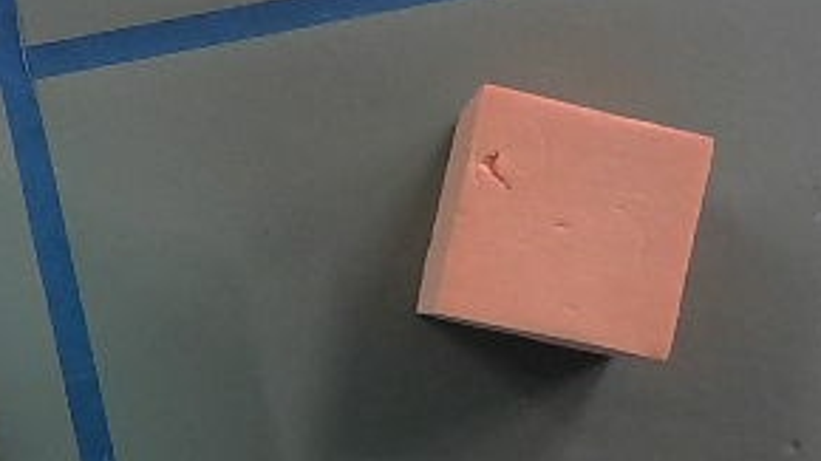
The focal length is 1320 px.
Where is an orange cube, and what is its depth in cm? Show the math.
Position in the image: (567, 205)
Endpoints: (542, 337), (592, 111)
Size in the image = sqrt((592 - 542)**2 + (337 - 111)**2) = 231 px
Actual size ~ 6.0 cm
Depth = focal length * actual size / size in the image = 1320 * 6.0 / 231 = 34.3 cm
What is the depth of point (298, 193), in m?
0.391
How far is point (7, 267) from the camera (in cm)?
38.5
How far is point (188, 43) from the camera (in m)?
0.388
